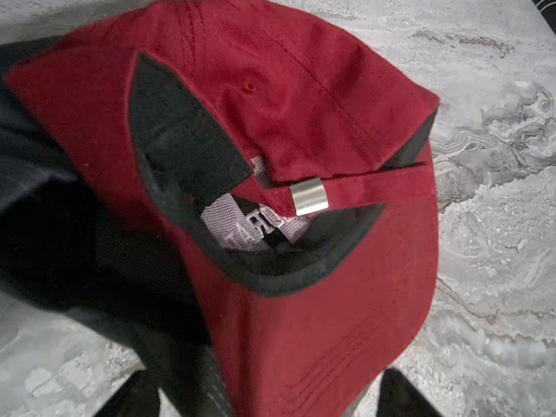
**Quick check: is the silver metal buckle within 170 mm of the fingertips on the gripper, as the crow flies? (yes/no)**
yes

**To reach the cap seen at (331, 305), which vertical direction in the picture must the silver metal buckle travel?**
down

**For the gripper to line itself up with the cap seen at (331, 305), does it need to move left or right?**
right

